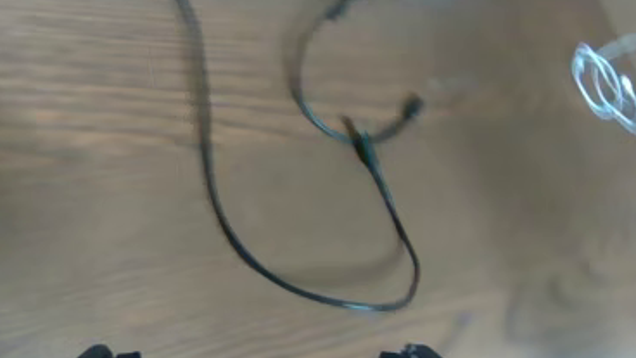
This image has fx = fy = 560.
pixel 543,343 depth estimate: 564 mm
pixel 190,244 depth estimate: 375 mm
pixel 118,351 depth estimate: 321 mm
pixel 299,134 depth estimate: 471 mm
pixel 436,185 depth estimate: 553 mm
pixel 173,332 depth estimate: 345 mm
